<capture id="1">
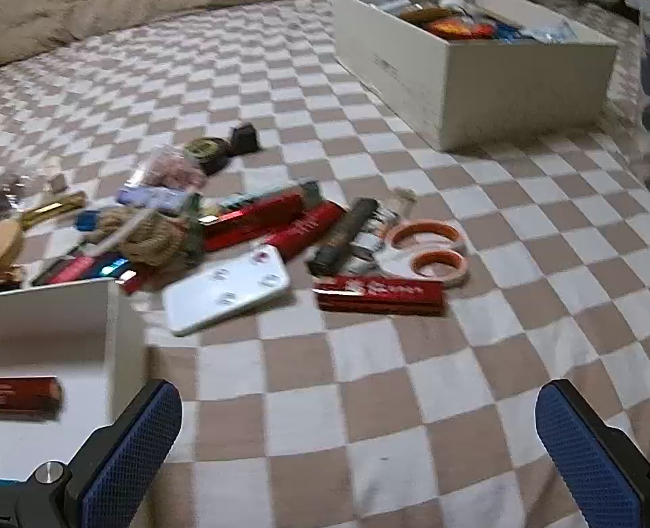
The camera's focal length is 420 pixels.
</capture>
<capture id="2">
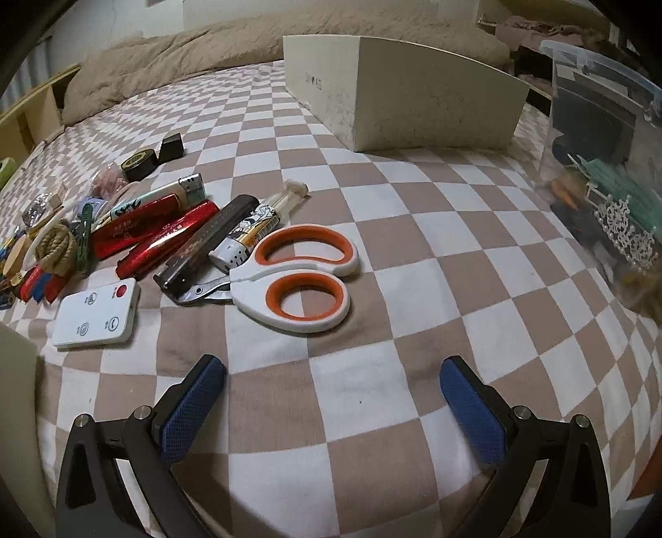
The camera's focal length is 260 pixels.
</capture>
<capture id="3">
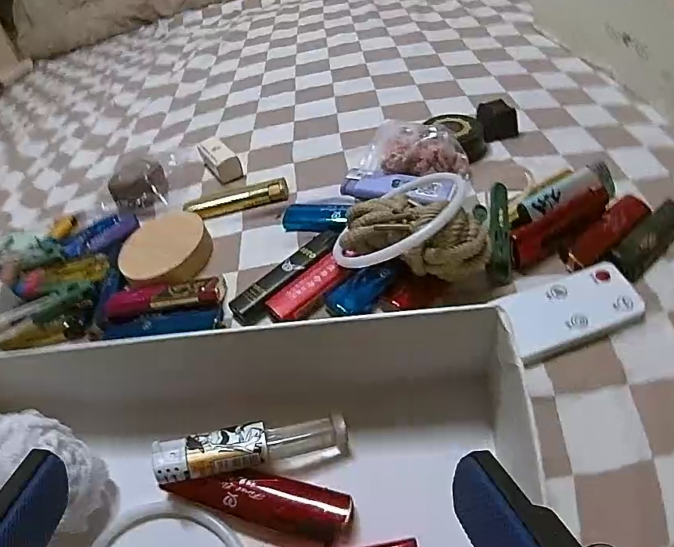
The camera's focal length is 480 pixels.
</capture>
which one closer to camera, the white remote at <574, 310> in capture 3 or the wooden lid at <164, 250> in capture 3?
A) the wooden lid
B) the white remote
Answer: B
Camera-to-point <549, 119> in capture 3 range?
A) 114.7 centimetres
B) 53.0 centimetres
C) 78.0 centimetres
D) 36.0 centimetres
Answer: D
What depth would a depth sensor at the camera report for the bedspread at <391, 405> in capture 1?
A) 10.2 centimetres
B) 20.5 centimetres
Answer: B
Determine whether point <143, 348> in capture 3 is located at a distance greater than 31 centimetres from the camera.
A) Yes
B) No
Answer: B
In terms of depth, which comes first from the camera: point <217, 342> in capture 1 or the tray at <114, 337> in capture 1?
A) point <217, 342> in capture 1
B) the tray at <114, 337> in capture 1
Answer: B
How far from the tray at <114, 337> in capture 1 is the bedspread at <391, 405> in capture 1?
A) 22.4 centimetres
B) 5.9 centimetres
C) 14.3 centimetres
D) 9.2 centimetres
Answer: C
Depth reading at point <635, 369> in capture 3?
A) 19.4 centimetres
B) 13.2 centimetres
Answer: A
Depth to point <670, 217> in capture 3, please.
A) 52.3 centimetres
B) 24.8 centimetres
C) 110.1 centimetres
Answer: B
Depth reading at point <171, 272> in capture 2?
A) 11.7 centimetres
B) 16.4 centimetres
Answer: A
